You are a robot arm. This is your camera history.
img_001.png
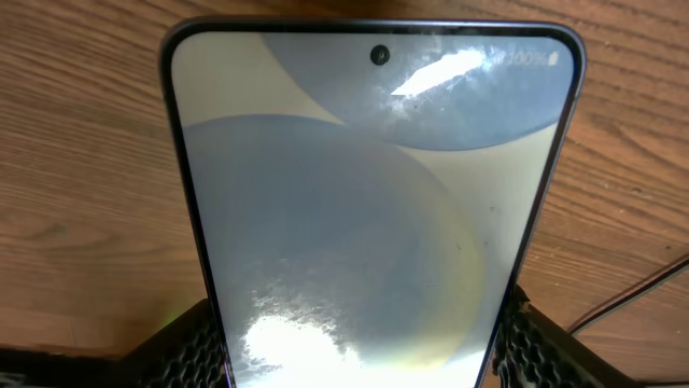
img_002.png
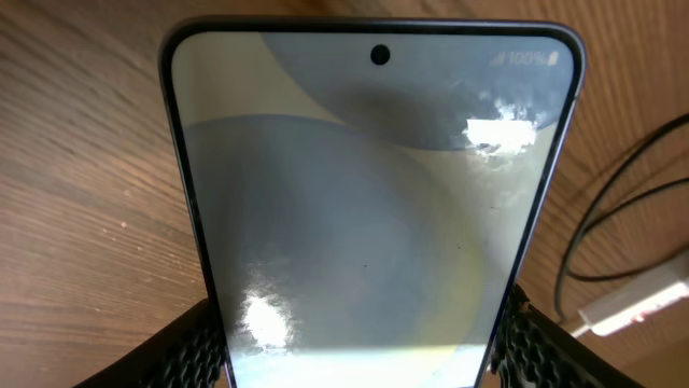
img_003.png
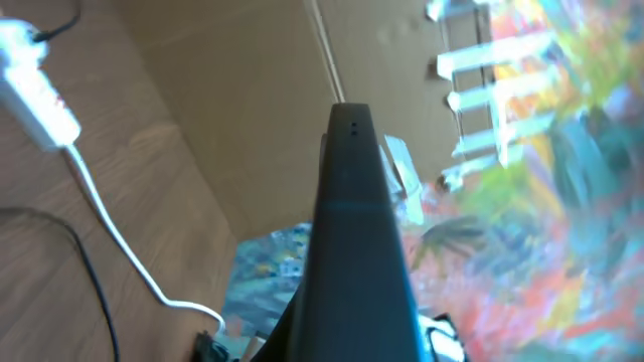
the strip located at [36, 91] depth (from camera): 419 millimeters
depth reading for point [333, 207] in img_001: 73 millimeters
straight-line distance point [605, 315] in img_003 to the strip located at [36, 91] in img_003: 1938 millimeters
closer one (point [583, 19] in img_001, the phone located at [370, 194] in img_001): the phone located at [370, 194] in img_001
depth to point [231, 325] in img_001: 88 millimeters
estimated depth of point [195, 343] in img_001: 78 millimeters
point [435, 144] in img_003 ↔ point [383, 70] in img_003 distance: 270 millimeters
